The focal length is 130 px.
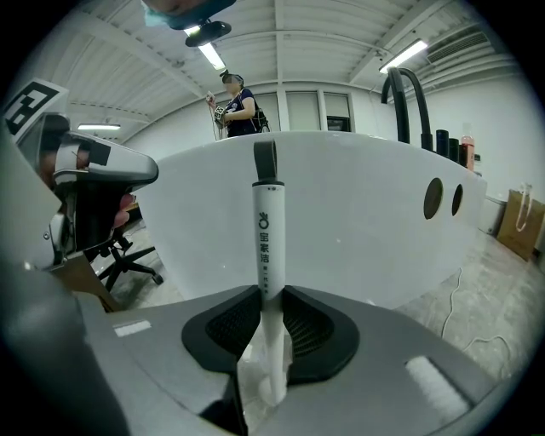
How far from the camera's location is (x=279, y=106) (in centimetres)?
229.6

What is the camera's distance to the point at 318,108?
2.314 m

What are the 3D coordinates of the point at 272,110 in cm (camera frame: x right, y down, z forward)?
(-2.6, -251.9, 240.2)

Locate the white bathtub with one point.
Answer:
(357,221)

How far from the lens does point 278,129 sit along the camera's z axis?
2581mm

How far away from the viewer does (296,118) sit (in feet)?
8.032

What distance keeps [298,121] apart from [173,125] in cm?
320.0

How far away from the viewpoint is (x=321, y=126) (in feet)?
7.961

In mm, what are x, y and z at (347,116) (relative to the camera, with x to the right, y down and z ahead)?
(1794, -2527, 2344)

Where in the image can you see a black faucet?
(400, 106)

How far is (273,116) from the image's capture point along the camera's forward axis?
2.458 m

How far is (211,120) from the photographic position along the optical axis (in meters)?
2.438

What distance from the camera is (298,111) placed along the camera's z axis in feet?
7.798
